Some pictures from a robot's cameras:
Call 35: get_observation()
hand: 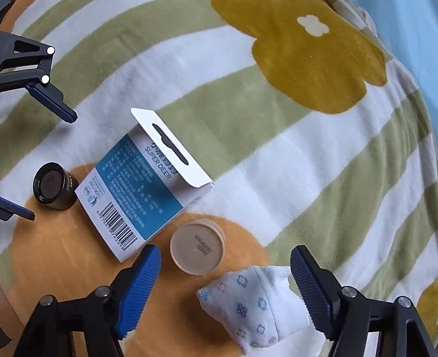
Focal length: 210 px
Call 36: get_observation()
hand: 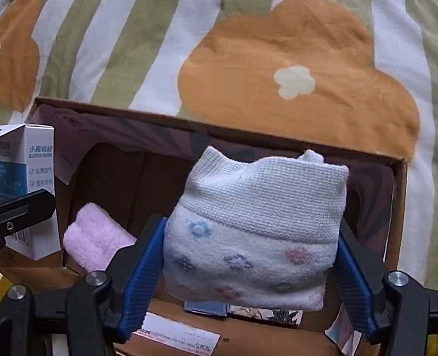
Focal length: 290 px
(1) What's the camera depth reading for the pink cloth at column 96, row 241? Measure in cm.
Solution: About 23.1 cm.
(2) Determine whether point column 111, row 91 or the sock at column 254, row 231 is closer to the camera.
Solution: The sock at column 254, row 231.
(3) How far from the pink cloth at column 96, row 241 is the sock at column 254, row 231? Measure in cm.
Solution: About 18.4 cm.
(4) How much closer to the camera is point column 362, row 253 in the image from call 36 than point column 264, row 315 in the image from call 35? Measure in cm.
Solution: 2.6 cm.
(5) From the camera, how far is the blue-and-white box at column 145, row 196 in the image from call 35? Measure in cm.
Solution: About 13.0 cm.
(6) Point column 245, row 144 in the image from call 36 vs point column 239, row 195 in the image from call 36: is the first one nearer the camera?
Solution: No.
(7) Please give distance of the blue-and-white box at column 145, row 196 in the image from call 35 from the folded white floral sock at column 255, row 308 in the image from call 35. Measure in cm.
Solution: About 9.9 cm.
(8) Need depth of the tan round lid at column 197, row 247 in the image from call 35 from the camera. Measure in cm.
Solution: About 12.4 cm.
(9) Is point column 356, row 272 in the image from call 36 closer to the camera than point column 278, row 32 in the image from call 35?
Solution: Yes.
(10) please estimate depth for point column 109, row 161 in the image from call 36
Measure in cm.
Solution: About 30.8 cm.
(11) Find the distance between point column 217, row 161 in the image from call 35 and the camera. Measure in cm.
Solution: About 16.2 cm.
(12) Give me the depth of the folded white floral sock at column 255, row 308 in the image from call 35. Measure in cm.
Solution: About 11.0 cm.
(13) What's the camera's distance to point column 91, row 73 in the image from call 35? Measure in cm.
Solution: About 16.3 cm.
